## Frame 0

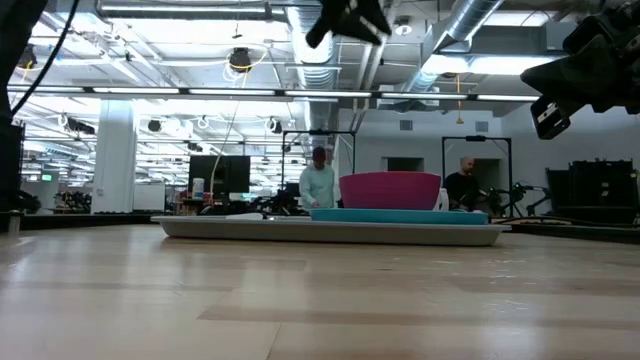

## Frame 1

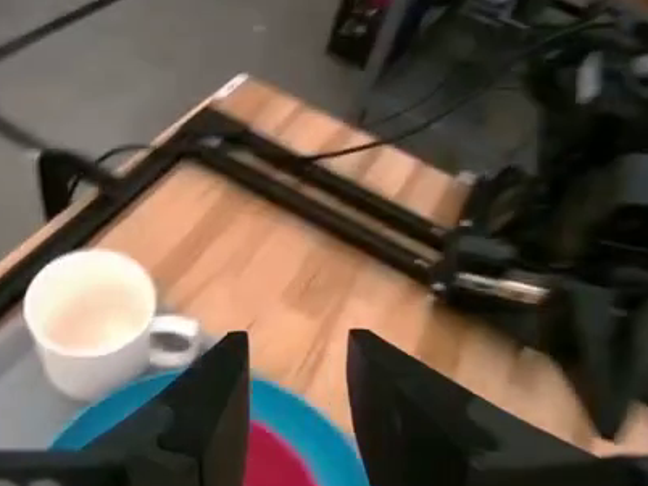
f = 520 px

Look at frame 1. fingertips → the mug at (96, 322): 266 millimetres.
